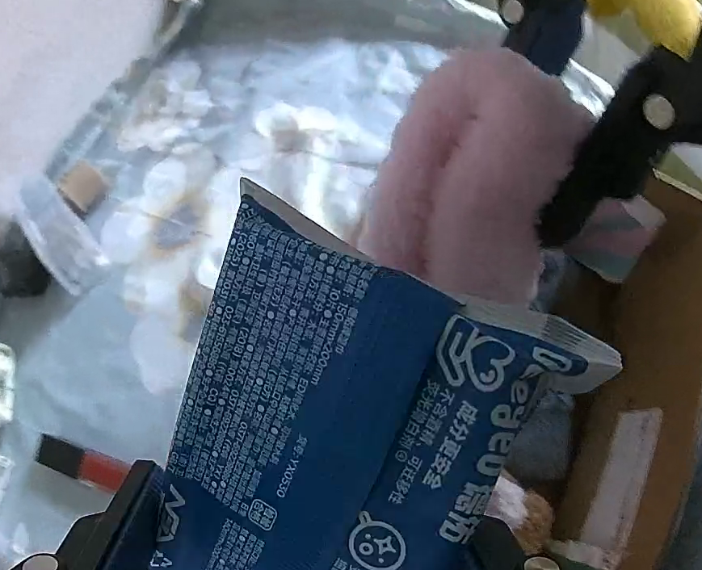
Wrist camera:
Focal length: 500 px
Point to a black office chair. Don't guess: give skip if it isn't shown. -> skip
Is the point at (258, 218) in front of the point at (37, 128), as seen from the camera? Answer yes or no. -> Yes
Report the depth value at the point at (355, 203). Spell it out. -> Fifteen inches
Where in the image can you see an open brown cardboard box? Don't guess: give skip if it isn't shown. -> (649, 369)
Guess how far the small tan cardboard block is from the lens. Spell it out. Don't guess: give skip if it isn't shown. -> Fifteen inches
